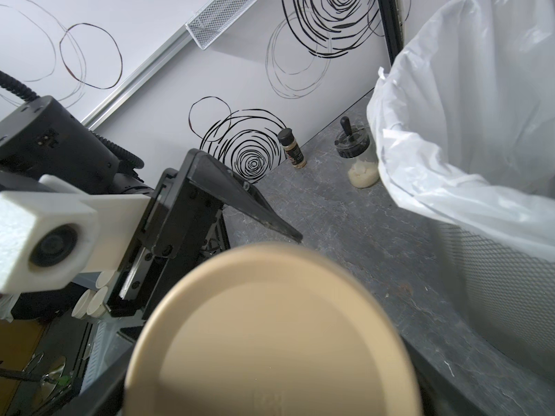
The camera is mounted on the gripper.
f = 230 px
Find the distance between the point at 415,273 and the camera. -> around 14.3 inches
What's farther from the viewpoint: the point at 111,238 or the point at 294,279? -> the point at 111,238
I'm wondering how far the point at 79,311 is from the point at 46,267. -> around 32.4 inches
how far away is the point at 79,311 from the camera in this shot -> around 26.9 inches
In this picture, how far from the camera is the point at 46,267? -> around 3.6 inches
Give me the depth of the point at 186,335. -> around 2.5 inches
